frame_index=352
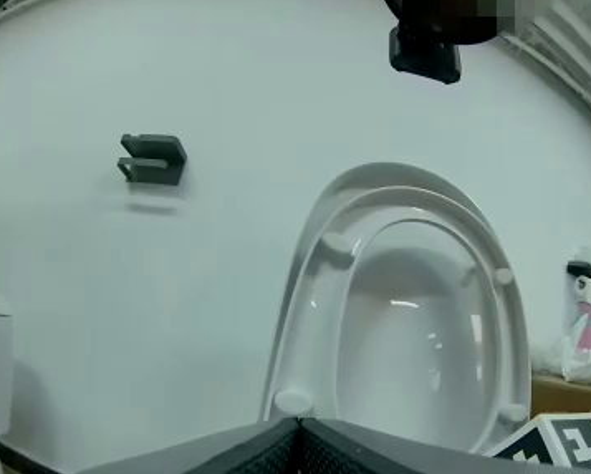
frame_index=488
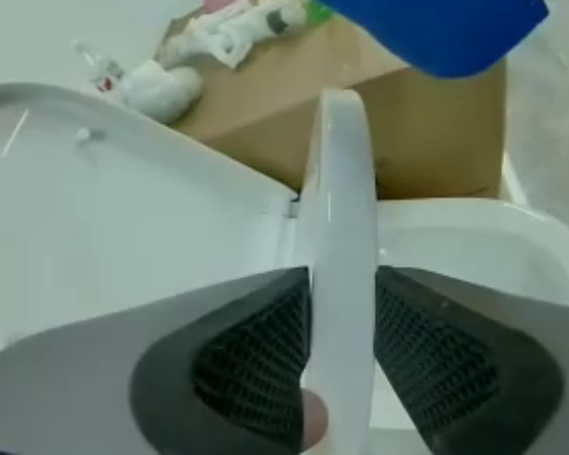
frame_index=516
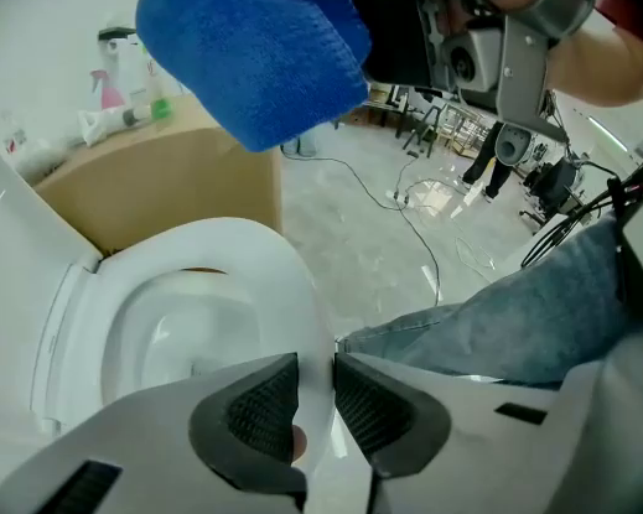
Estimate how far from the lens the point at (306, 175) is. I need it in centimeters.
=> 126.3 cm
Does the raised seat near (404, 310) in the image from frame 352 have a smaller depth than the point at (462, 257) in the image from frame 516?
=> yes
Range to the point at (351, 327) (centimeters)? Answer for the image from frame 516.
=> 74.2 cm
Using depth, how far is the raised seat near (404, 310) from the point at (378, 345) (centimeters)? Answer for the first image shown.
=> 7.0 cm
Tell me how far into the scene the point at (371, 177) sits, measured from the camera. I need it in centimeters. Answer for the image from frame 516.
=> 138.1 cm
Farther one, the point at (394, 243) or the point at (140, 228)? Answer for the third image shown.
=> the point at (394, 243)
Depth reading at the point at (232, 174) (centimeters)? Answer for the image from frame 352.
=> 73.4 cm
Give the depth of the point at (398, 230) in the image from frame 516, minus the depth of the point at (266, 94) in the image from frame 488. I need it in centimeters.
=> 60.4 cm
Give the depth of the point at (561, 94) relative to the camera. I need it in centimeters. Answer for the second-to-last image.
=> 68.9 cm
